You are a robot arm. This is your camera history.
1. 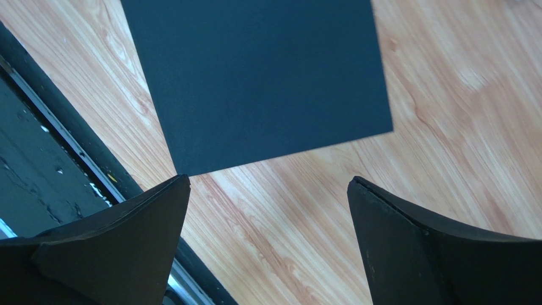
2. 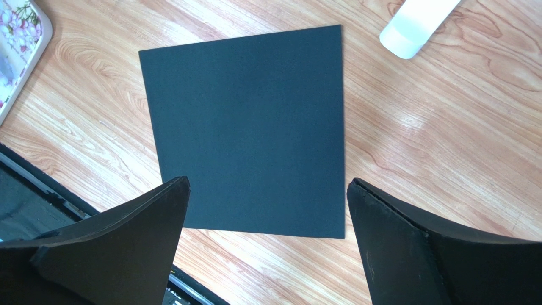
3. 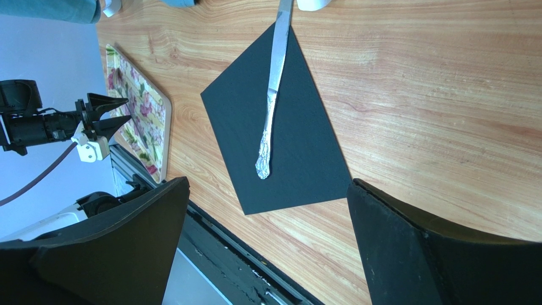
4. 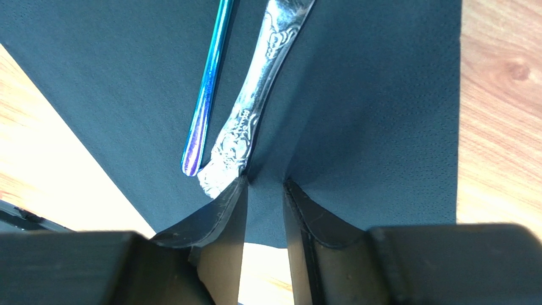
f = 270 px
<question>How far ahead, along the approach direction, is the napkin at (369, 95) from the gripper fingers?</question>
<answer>About 0.006m.</answer>
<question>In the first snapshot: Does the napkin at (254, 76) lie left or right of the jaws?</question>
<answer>For the napkin at (254, 76), it's left.</answer>
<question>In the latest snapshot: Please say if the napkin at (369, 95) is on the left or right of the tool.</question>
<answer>Hmm, right.</answer>
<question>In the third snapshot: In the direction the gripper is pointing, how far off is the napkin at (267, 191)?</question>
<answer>0.110m or so.</answer>
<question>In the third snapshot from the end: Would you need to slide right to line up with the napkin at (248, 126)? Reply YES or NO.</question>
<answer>NO</answer>
